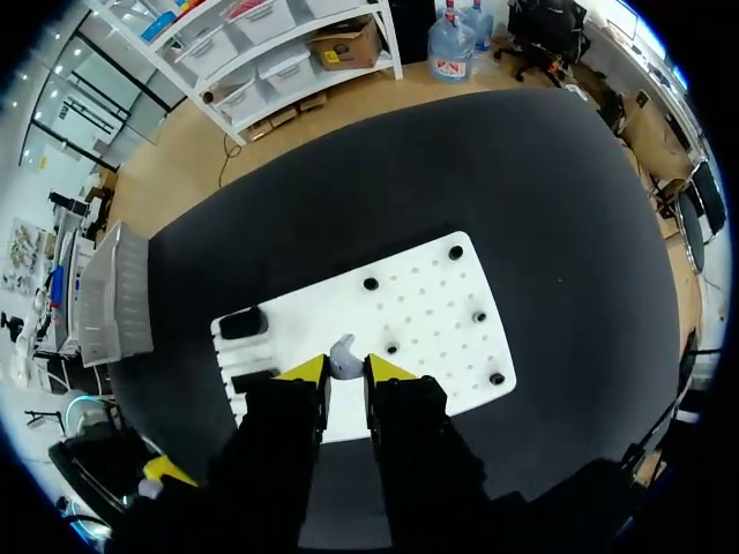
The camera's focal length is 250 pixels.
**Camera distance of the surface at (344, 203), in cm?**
24.8

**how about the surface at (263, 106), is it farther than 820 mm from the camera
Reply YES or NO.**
YES

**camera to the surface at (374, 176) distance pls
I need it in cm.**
24.6

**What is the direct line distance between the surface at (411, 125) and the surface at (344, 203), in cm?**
12.9

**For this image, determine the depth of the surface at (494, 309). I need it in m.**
0.188

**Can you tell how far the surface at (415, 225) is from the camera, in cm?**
22.6

